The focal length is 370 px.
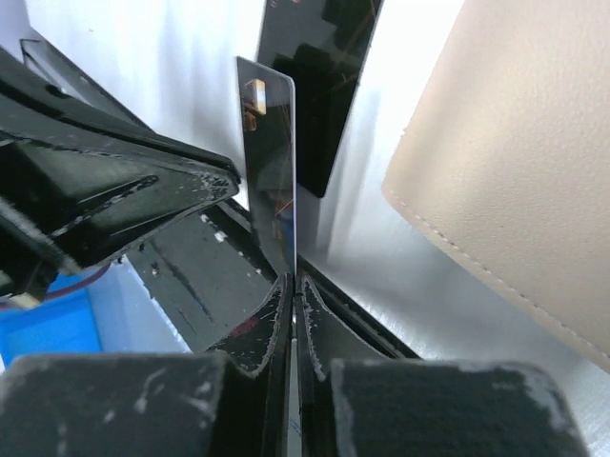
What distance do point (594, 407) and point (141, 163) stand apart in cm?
16.7

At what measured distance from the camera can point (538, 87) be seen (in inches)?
2.71

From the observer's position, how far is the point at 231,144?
7.06 inches

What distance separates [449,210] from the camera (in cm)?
8.7

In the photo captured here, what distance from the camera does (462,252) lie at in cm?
8.7

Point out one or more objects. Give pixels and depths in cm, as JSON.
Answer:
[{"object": "card holder", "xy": [515, 144], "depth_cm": 7.4}]

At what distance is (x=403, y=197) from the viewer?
9.7 cm

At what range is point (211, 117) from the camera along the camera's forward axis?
188mm

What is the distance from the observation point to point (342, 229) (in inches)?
5.41

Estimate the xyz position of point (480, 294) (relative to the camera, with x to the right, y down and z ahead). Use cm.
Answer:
(4.9, 1.8, 10.3)

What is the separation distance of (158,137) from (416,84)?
0.111m

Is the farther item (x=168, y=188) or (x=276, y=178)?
(x=168, y=188)

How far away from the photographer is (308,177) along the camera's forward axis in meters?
0.144

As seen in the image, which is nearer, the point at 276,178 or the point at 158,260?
the point at 276,178

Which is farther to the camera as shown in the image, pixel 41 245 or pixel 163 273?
pixel 163 273

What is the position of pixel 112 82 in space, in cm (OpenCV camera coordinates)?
(-14.7, -11.4, 28.3)

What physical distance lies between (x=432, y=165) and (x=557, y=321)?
4.2cm
